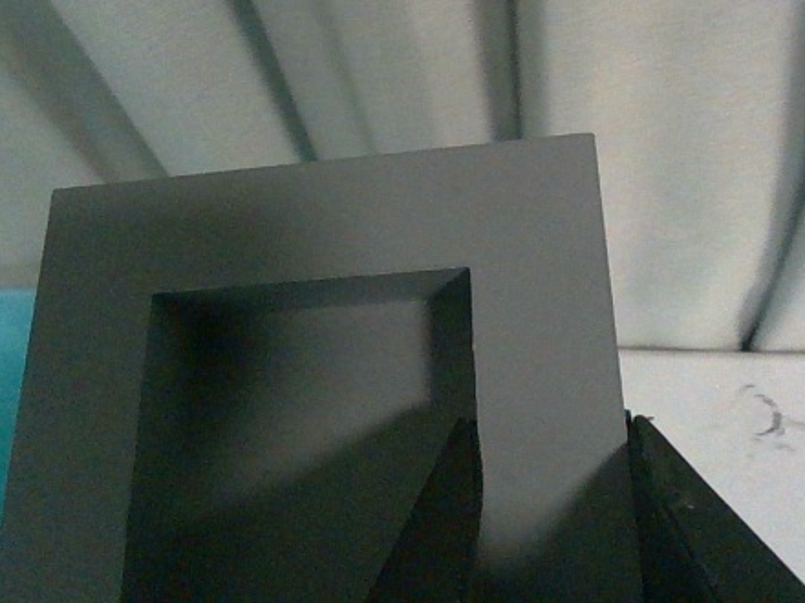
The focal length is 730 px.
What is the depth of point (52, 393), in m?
0.104
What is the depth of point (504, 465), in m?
0.093
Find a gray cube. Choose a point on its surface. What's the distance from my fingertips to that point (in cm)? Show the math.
Where the fingertips would meet: pixel (519, 435), depth ≈ 10.0 cm
Gray cube: pixel (264, 344), depth ≈ 11.5 cm
Ahead = object depth - fingertip depth = 11.5 - 10.0 = 1.5 cm
Right of the fingertips ≈ -3.9 cm
Down from the fingertips ≈ -1.1 cm
Total distance = sqrt(ahead^2 + right^2 + down^2) = sqrt(1.5^2 + (-3.9)^2 + (-1.1)^2) = 4.3 cm
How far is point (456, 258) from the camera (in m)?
0.102
